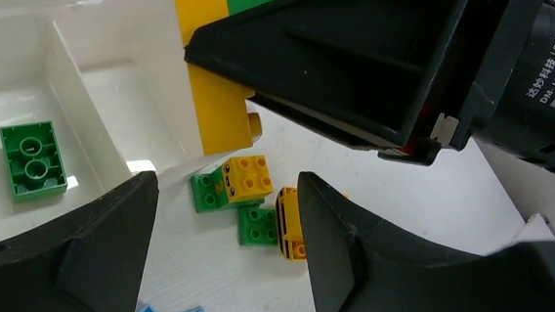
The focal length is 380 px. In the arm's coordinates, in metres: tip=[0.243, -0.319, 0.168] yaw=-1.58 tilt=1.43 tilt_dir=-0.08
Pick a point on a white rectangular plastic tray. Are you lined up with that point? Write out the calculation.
White rectangular plastic tray: at (50, 1)
Where the gripper would land if lowered vertically: (135, 262)
Gap right in the picture: about -0.092 m
Gap up in the picture: about 0.131 m
Picture right, in the arm's axes = (cos(yaw), sin(yaw)) = (cos(-1.58), sin(-1.58)) = (-0.009, -1.000)
Picture up, in the arm's axes = (-sin(yaw), cos(yaw)) = (1.000, -0.009)
Move = gap right * picture right + gap up * picture up = -0.092 * (-0.009, -1.000) + 0.131 * (1.000, -0.009) = (0.132, 0.091) m
Goal = tip + move = (0.243, -0.319) + (0.132, 0.091) = (0.375, -0.228) m
Distance to move = sqrt(0.132^2 + 0.091^2) = 0.160 m
Lined up (within 0.02 m)? 0.160 >= 0.02, so no
